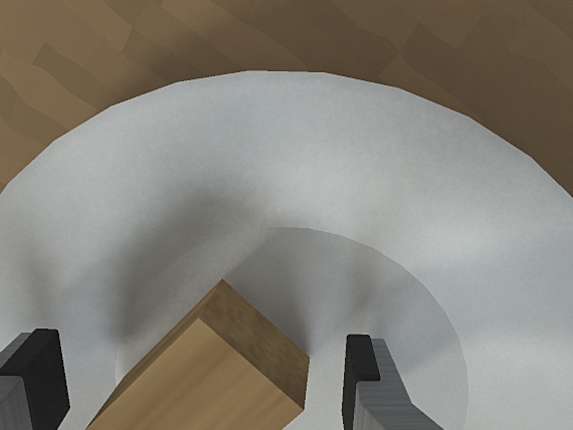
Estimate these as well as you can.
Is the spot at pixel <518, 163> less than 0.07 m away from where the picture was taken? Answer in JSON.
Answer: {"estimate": false}
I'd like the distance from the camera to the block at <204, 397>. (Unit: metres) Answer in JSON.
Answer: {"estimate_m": 0.124}
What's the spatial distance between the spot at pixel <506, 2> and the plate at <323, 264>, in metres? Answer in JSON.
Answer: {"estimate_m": 0.079}
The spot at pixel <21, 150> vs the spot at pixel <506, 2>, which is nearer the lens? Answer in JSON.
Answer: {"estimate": "spot at pixel <506, 2>"}
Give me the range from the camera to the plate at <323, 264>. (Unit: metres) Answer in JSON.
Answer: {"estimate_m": 0.138}
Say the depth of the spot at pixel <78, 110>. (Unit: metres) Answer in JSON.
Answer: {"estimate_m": 0.138}
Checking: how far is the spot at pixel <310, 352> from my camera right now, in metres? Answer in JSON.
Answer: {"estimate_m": 0.145}
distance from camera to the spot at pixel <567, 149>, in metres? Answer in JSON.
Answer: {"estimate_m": 0.128}
